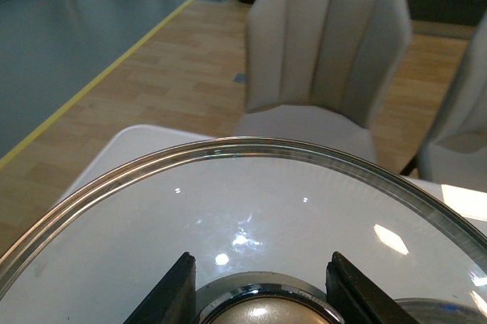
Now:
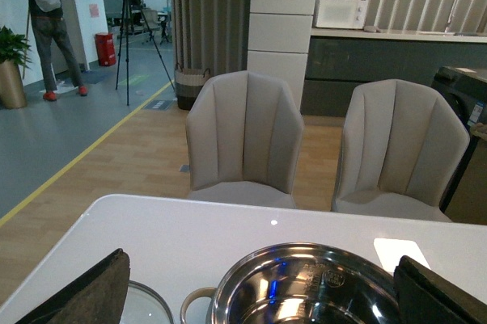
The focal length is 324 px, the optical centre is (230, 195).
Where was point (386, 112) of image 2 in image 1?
out of view
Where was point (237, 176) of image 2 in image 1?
[303, 99]
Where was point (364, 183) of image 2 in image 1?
[472, 125]
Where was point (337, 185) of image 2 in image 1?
[434, 125]
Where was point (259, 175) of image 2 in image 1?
[330, 101]
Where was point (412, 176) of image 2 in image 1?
out of view
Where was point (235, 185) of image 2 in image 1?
[298, 110]
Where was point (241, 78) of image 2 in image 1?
out of view
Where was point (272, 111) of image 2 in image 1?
[365, 12]
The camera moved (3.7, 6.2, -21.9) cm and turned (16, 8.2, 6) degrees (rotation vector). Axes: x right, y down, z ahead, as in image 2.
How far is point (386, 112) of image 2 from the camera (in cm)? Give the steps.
Match in image 1: out of view, so can't triangulate
Depth by eye ≈ 126.3 cm
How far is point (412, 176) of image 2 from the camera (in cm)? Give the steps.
Match in image 1: out of view, so can't triangulate
Depth by eye ≈ 135.5 cm
